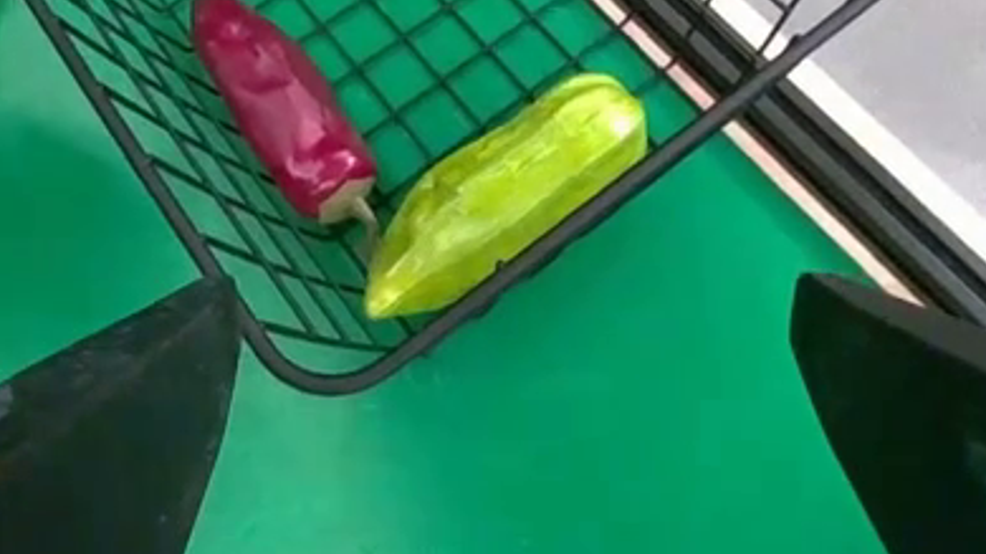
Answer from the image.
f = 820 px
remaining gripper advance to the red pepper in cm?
21.0 cm
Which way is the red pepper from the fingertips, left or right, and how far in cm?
left: 6.9 cm
